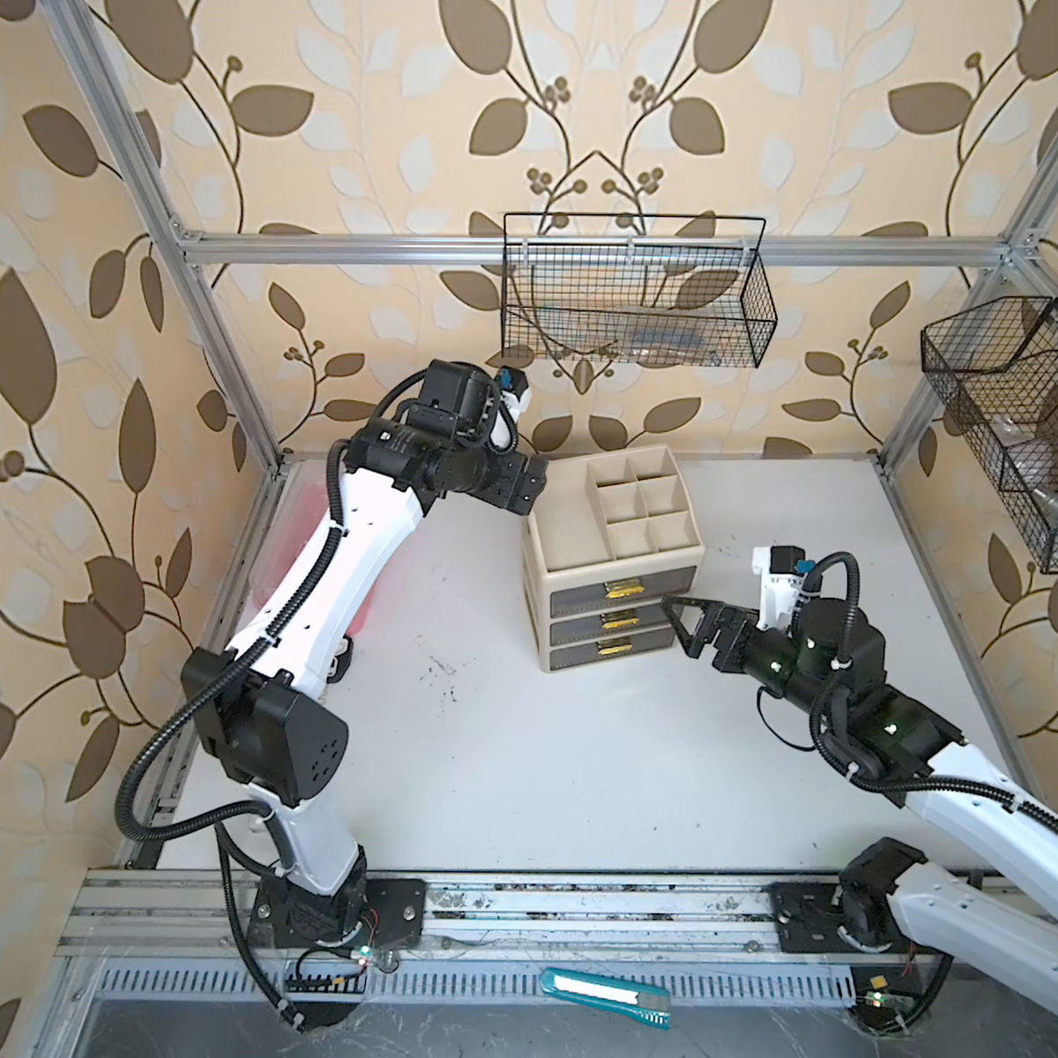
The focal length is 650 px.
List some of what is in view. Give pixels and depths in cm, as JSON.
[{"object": "teal utility knife", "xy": [635, 1000], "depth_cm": 69.2}]
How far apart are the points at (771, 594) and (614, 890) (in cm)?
40.8
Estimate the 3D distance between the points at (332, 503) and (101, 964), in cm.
63.6
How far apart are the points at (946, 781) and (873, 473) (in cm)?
83.6
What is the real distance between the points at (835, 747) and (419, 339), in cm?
84.6
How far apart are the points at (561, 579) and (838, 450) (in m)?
0.766
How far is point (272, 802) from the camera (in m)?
0.521
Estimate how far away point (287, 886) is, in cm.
64.3
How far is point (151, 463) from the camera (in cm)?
91.6
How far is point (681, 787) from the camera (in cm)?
85.3
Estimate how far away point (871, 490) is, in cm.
119.9
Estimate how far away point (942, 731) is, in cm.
55.2
